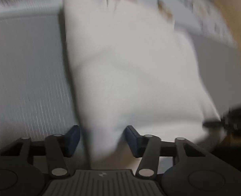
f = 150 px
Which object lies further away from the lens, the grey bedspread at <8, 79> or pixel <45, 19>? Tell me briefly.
Probably pixel <45, 19>.

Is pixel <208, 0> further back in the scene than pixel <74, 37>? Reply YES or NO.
YES

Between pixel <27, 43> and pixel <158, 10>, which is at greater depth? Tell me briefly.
Pixel <158, 10> lies farther out.

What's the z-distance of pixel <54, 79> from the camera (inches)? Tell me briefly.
That's 6.9 inches.

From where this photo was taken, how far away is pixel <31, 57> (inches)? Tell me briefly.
Its depth is about 6.6 inches.

